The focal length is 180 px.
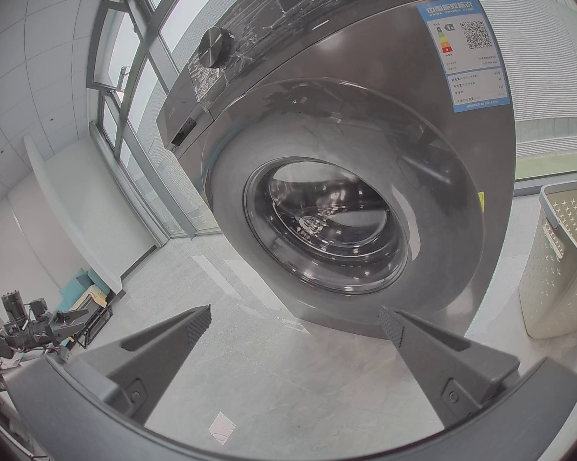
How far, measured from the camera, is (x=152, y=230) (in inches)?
119.71

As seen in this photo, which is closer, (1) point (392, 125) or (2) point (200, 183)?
(1) point (392, 125)

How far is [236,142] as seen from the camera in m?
0.270

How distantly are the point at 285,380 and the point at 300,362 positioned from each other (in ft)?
0.270

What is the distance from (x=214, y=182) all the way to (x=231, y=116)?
156 millimetres

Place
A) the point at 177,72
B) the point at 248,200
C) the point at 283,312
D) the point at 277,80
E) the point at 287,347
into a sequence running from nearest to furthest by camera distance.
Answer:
the point at 277,80, the point at 248,200, the point at 287,347, the point at 283,312, the point at 177,72

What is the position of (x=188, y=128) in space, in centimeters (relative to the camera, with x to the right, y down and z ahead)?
(-19.6, -19.4, 29.2)

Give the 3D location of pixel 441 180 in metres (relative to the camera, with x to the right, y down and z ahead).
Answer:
(0.159, -0.049, 0.148)

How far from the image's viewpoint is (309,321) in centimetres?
67.1

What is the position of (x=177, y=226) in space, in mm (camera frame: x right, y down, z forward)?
(-1877, -50, 2788)

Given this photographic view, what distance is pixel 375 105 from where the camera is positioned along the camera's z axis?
0.149m

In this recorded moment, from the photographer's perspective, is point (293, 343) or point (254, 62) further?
point (293, 343)

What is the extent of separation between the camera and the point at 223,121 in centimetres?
24.7

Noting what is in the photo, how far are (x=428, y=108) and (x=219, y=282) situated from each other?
1373 mm

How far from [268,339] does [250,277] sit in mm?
479

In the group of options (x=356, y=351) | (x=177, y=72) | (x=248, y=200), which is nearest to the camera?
(x=248, y=200)

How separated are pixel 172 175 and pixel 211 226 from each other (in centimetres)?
80.1

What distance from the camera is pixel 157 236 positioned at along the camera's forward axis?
10.246 ft

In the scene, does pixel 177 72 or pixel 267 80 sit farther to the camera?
pixel 177 72

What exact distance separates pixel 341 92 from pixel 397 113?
0.063m

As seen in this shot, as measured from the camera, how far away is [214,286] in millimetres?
1227

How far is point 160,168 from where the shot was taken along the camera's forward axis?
192.7cm

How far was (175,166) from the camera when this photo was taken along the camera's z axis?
5.684 feet
